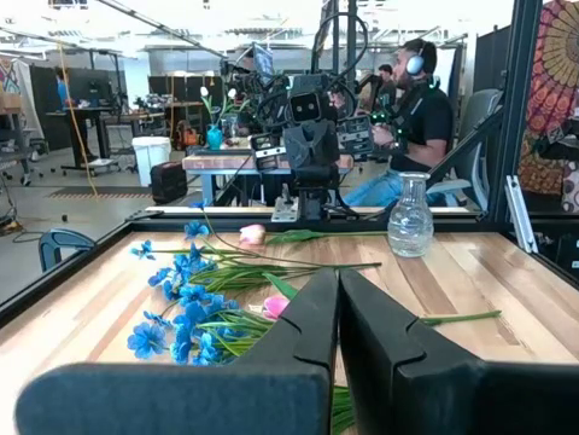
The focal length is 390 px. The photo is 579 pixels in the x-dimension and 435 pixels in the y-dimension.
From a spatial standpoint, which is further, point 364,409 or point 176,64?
point 176,64

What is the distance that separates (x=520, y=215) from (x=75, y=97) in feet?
16.965

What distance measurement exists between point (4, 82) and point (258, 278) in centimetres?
527.5

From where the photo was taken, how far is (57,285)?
22.38 inches

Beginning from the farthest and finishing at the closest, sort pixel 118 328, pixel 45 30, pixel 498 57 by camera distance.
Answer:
1. pixel 45 30
2. pixel 498 57
3. pixel 118 328

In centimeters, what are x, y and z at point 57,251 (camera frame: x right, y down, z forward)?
(-38.8, 5.7, 66.5)

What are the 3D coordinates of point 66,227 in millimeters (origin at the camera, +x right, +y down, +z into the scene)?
(-1967, 90, 3518)

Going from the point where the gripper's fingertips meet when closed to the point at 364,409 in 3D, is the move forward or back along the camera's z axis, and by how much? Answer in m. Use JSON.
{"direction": "back", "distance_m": 0.032}

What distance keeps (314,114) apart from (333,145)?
0.059 metres

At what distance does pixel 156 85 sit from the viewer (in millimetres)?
4941

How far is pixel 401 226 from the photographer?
0.631 meters

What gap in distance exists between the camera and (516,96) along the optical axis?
2.220ft

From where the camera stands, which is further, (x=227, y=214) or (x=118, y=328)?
(x=227, y=214)

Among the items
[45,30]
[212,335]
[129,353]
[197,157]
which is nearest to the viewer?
[212,335]

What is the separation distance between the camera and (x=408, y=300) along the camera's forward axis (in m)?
0.505

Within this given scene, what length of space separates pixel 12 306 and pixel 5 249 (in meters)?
3.229

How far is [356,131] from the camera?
23.40 inches

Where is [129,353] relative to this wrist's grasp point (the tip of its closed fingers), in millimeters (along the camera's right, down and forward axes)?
(-183, 123, 307)

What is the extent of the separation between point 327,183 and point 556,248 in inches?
18.46

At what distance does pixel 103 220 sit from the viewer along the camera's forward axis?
3.700m

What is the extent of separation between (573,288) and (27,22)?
18.974 ft

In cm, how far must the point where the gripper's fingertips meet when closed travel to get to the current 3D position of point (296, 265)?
51.4

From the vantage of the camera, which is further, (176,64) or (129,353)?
(176,64)

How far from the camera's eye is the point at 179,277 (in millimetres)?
550

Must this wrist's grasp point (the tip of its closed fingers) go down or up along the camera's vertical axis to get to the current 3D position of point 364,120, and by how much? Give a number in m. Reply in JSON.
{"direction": "up", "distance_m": 0.169}

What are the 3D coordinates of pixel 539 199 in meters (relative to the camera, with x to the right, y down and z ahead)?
(1.963, -0.138, 2.972)

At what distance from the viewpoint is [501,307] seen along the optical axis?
0.482 metres
